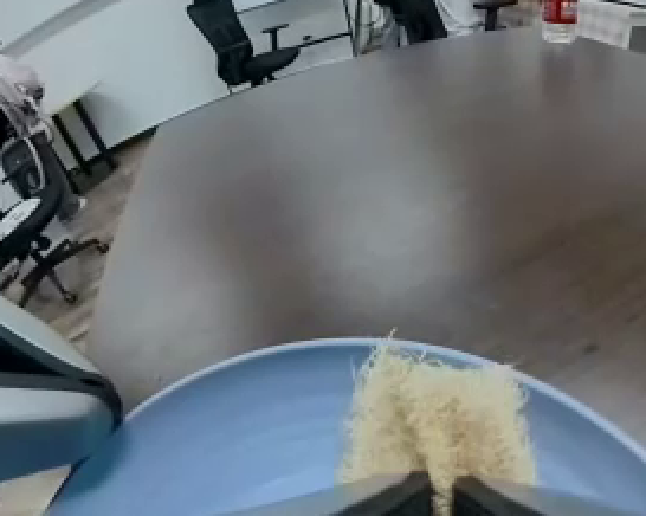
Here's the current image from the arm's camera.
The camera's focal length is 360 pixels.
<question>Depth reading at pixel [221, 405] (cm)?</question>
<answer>About 14.1 centimetres</answer>
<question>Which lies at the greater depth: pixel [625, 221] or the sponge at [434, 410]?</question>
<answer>Pixel [625, 221]</answer>
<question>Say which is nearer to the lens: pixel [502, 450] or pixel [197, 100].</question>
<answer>Pixel [502, 450]</answer>
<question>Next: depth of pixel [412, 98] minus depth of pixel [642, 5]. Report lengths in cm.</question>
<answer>About -64.3 centimetres</answer>
